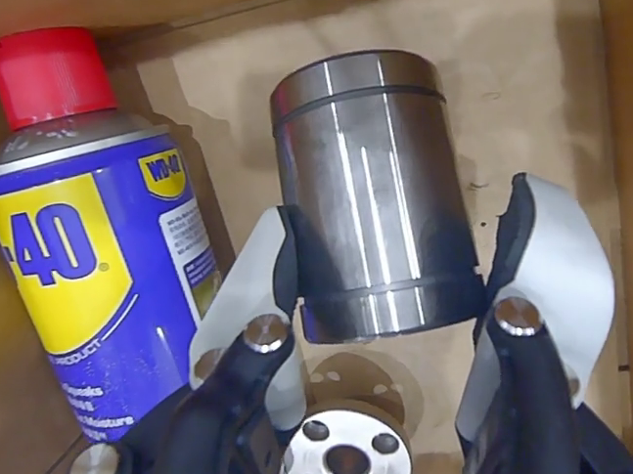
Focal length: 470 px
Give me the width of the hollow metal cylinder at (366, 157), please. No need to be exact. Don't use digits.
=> Four centimetres.
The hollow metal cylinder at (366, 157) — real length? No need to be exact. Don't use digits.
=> Seven centimetres.
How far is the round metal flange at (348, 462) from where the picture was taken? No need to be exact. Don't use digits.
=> Twenty centimetres.
